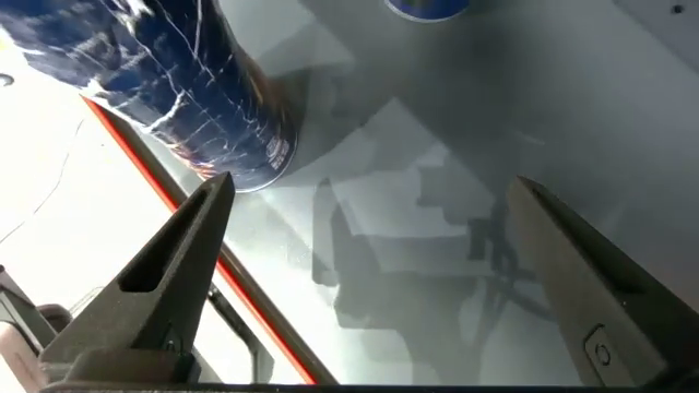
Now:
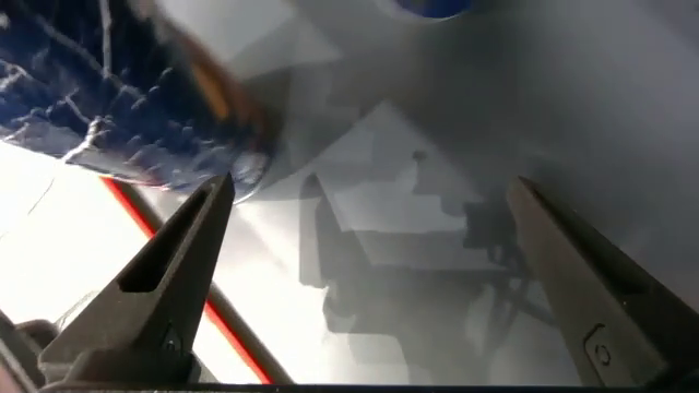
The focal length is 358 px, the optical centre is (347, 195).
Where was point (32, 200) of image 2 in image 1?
[71, 187]
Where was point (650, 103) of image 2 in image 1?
[632, 102]
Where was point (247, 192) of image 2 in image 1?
[270, 178]
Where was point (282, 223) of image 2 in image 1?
[299, 211]
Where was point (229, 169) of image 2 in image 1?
[262, 151]
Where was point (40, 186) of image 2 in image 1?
[79, 174]
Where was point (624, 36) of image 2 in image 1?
[608, 42]
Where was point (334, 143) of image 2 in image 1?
[348, 136]
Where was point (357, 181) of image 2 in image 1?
[369, 170]
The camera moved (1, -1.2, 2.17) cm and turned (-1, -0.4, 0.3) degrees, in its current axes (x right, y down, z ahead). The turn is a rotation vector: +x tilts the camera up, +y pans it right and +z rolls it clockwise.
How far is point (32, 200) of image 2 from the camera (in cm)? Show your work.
Same point in image 1: (71, 187)
Lens distortion: small
Without the rotation = (71, 187) rotated by (1, 0.4, -0.3) degrees = (75, 182)
Parallax in x = 75 - 32 = 43 px
Pixels from centre = 75 - 347 = -272 px
Depth = (focal length * move right - pixels from centre * move ahead) / parallax = (358 * 1 - (-272) * 2.17) / 43 = (358 - (-590.24)) / 43 = 948.24 / 43 = 22.1 cm
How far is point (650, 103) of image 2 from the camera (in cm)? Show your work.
Same point in image 1: (632, 102)
Lens distortion: small
Without the rotation = (632, 102) rotated by (1, 0.4, -0.3) degrees = (637, 93)
Parallax in x = 637 - 650 = -13 px
Pixels from centre = 637 - 347 = 290 px
Depth = (focal length * move right - pixels from centre * move ahead) / parallax = (358 * 1 - 290 * 2.17) / (-13) = (358 - 629.3) / (-13) = -271.3 / (-13) = 20.9 cm
